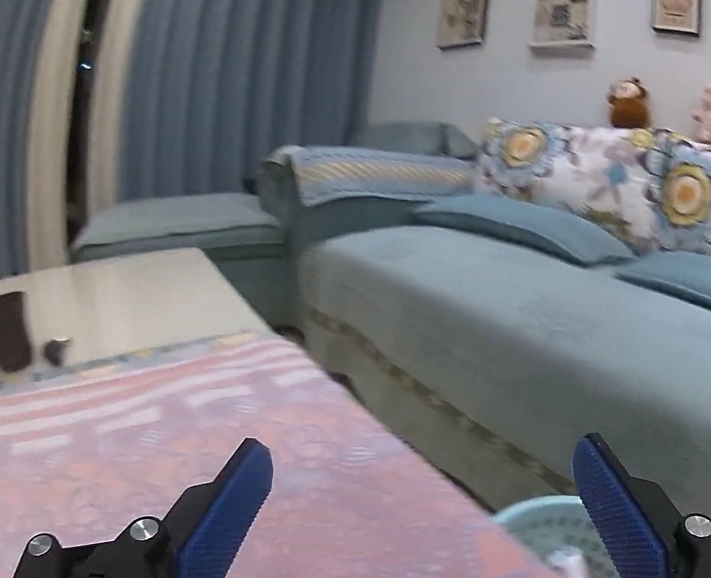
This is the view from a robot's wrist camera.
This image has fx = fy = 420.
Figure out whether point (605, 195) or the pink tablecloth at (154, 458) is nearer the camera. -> the pink tablecloth at (154, 458)
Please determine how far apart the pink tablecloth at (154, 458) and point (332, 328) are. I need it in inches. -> 32.8 inches
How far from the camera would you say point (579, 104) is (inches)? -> 51.1 inches
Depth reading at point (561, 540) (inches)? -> 17.2 inches
